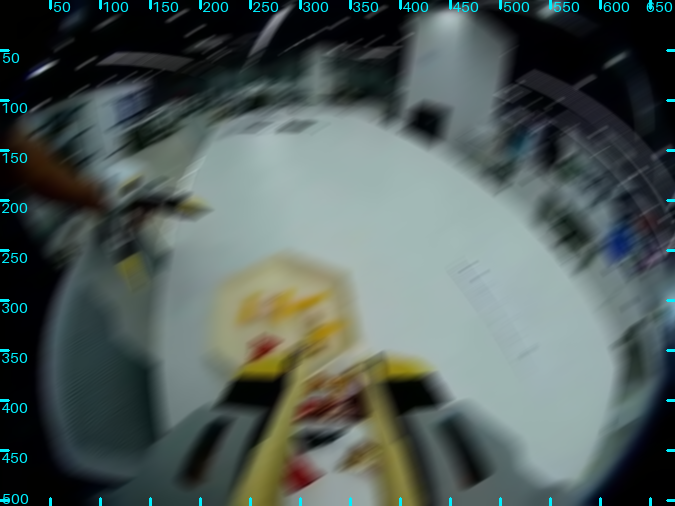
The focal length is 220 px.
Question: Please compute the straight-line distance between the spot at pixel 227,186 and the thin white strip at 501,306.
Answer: 748 millimeters

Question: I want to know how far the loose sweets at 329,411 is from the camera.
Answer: 218 millimeters

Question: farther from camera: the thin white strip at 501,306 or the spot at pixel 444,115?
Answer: the spot at pixel 444,115

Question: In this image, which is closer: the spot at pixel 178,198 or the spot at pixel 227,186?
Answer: the spot at pixel 178,198

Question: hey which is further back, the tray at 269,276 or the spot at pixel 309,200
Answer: the spot at pixel 309,200

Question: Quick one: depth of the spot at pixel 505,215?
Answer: 608 millimeters

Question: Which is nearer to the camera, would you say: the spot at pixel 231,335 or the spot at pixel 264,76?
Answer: the spot at pixel 231,335

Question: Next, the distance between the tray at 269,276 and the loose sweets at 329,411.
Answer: 226 millimeters

